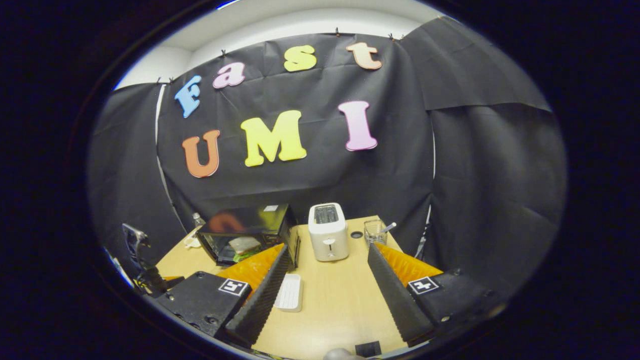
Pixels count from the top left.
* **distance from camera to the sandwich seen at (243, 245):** 545 mm.
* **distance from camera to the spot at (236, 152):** 842 mm.
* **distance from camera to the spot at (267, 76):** 753 mm.
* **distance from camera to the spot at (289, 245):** 478 mm.
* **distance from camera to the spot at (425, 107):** 741 mm.
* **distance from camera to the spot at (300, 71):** 751 mm.
